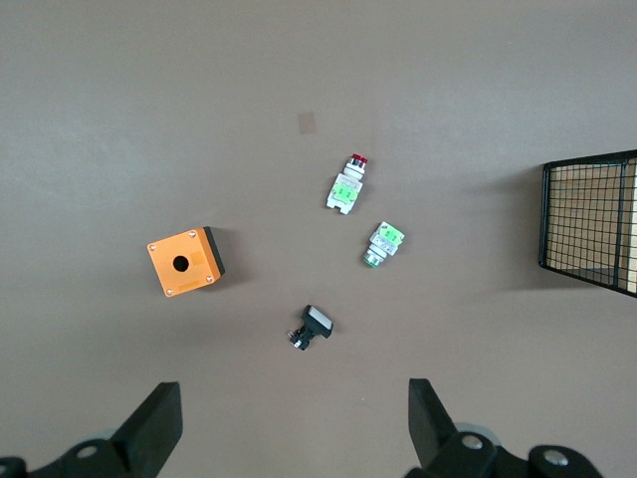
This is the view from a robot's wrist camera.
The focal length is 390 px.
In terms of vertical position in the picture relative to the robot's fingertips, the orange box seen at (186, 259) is further up.
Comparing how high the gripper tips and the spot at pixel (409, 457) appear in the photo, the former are higher.
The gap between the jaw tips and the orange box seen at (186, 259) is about 397 millimeters.
